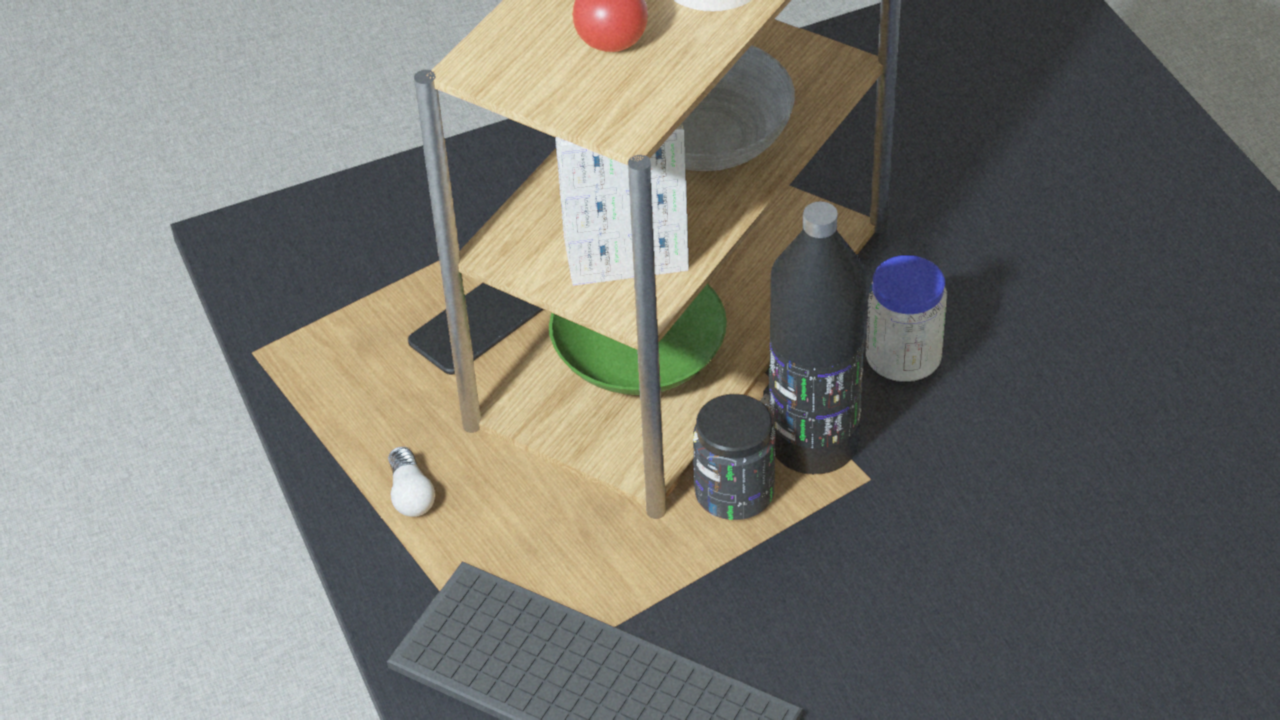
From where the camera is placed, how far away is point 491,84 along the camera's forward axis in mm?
2003

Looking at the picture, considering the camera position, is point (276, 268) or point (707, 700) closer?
point (707, 700)

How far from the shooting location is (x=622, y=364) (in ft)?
7.810

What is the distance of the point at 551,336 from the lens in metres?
2.349

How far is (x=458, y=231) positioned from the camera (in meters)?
2.539

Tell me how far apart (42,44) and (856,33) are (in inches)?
68.39

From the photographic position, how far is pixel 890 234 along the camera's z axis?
8.242 feet

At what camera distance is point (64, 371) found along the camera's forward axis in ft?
11.240

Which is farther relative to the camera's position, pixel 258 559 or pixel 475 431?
pixel 258 559

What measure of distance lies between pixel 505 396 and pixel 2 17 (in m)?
1.978

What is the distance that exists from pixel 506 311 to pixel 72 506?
42.00 inches

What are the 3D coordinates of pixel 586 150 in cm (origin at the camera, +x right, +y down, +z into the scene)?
(-4.6, -18.1, 203.1)

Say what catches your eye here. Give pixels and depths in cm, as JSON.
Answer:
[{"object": "keyboard", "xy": [560, 662], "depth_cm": 213.1}, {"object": "bulb", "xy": [409, 484], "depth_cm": 224.7}]

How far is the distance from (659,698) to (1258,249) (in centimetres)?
84.9

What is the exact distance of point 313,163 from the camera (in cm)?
371.0

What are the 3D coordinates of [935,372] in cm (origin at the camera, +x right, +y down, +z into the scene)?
(29.9, 1.3, 237.6)

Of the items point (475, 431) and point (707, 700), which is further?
point (475, 431)

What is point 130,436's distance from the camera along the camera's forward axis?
3.336 meters
